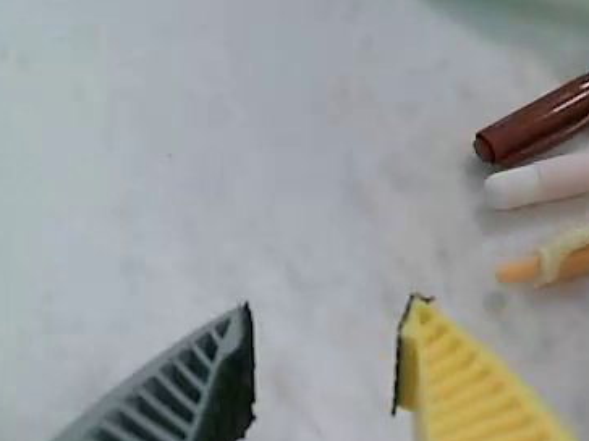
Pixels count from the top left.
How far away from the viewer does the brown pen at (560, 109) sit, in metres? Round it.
0.21 m
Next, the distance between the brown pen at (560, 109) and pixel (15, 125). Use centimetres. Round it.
20 cm
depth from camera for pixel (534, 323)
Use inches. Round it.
8 in
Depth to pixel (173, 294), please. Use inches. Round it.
9 in
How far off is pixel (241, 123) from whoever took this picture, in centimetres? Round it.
26 cm
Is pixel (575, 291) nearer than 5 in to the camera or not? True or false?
false
